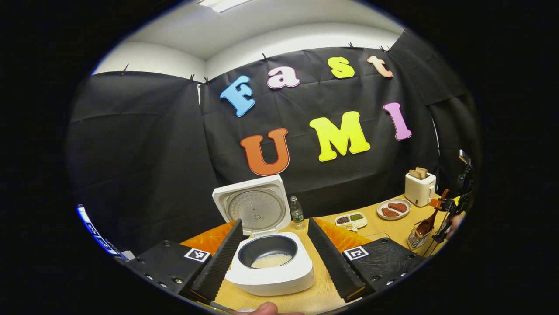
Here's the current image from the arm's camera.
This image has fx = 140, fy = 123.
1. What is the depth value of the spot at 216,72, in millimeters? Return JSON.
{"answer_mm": 999}
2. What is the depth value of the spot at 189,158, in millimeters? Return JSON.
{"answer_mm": 757}
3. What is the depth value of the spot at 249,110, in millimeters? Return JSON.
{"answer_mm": 877}
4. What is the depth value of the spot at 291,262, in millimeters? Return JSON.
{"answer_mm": 279}
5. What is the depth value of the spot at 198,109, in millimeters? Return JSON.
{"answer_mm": 872}
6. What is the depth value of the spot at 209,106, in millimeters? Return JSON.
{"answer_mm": 915}
